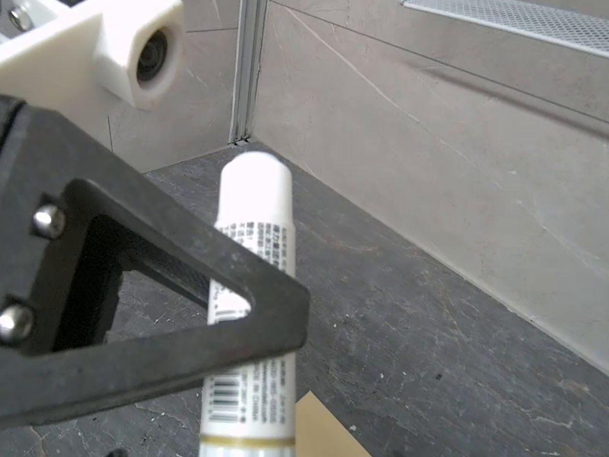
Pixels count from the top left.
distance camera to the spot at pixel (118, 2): 12.3 centimetres.
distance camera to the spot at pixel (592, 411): 44.1 centimetres.
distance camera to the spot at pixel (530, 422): 41.1 centimetres.
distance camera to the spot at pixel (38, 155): 7.9 centimetres.
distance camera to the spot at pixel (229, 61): 74.2 centimetres.
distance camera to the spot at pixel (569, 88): 46.7 centimetres.
